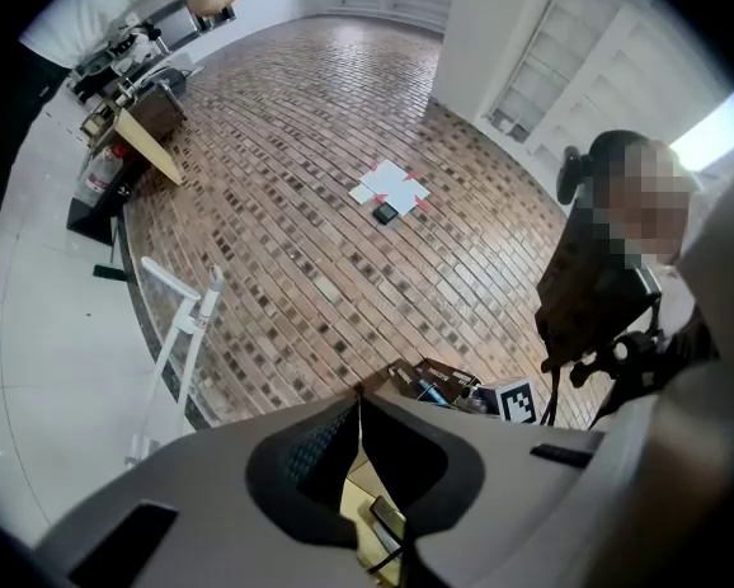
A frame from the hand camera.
Operator: How long would a straight line from the spot at pixel column 229, row 250 to the spot at pixel column 429, row 320 be (m)? Leave out the unit.
Robot: 0.989
Operator: Compute the depth of the spot at pixel column 229, row 250 in camera coordinates. In m, please. Leave out the unit.
Robot: 0.801
Operator: Give me the range from the camera to the spot at pixel column 429, row 320. In m, please. Leave out the unit.
Robot: 0.770
Operator: Given 0.4 m, is the spot at pixel column 502, row 357 nearer the camera than that? Return a boolean.
Robot: False
Operator: How far away from the viewer does the spot at pixel column 205, row 381 sit (m)? Leave out the unit.
Robot: 0.687
